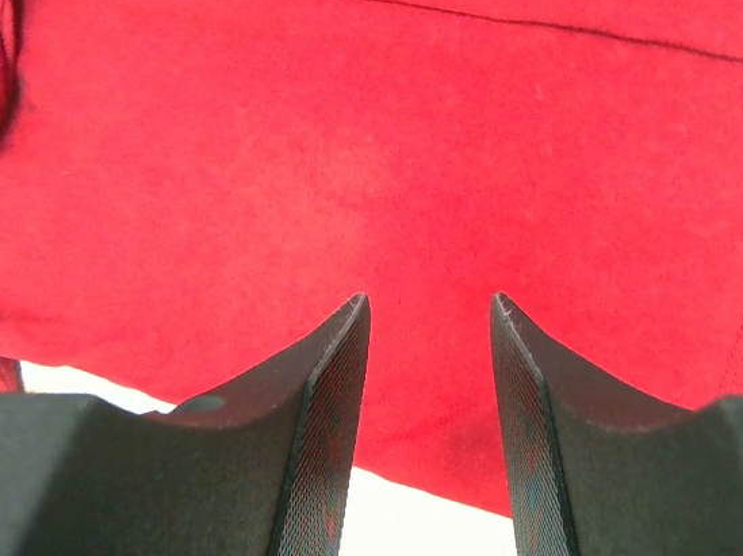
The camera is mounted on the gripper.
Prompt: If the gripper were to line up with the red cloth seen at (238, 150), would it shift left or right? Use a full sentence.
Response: To bring the tool in line with the red cloth seen at (238, 150), nudge it left.

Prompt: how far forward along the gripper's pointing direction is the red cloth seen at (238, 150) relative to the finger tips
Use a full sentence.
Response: The red cloth seen at (238, 150) lies ahead of the gripper tips, along the gripper axis, by 11.6 centimeters.

